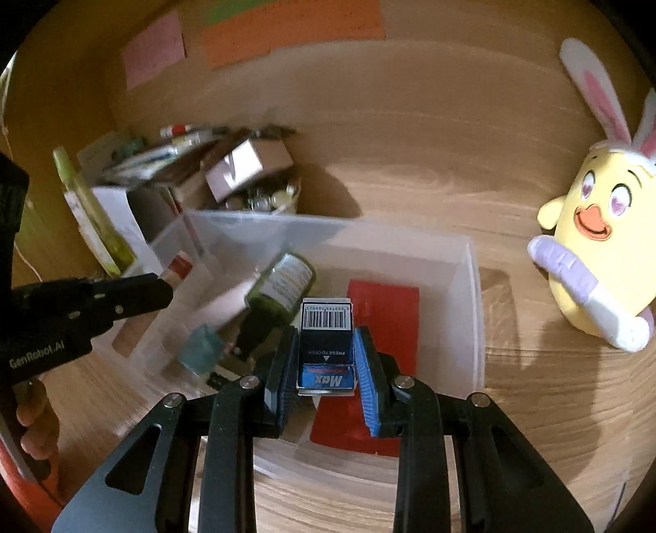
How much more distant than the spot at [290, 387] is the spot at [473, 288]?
Around 1.4 inches, I think.
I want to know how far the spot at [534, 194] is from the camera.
Looks like 7.9 inches.
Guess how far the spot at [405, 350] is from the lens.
It's 5.9 inches away.
